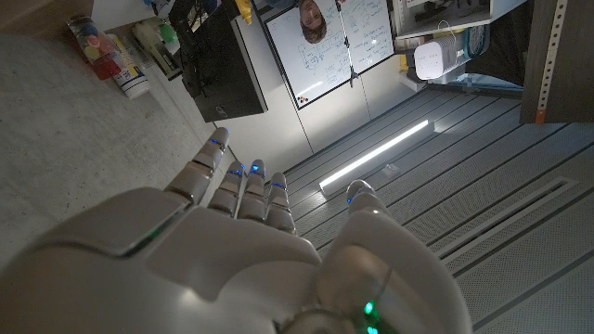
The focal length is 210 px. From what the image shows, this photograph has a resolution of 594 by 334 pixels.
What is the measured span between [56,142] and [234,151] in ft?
6.228

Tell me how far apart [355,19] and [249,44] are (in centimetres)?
102.6

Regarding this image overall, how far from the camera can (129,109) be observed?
0.865 metres

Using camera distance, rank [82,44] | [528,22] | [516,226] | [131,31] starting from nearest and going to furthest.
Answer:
1. [82,44]
2. [131,31]
3. [516,226]
4. [528,22]

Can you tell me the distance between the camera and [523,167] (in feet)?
4.530

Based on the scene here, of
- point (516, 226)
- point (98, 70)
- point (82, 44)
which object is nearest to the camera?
point (82, 44)

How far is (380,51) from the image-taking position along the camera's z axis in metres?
2.081

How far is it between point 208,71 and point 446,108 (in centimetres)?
240.3

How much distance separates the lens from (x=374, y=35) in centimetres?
200.5

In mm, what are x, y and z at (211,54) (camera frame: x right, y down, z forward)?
(-343, -456, 861)

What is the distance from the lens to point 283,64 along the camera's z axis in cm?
191.4

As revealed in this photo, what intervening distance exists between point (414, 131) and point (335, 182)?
883mm

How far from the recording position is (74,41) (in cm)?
68.6

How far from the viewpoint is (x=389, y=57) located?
2136 millimetres

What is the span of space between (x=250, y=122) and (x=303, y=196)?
3.177 feet

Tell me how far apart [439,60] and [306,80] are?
1149mm

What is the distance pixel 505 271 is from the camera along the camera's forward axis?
103.8cm

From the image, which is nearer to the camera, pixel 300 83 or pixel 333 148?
pixel 300 83

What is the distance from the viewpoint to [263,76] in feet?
7.025

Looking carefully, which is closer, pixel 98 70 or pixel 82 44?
pixel 82 44

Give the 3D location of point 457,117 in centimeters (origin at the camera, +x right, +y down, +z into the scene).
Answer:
(161.4, -49.6, 202.1)

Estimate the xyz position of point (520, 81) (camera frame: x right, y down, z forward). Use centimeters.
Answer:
(193.4, -71.4, 175.0)
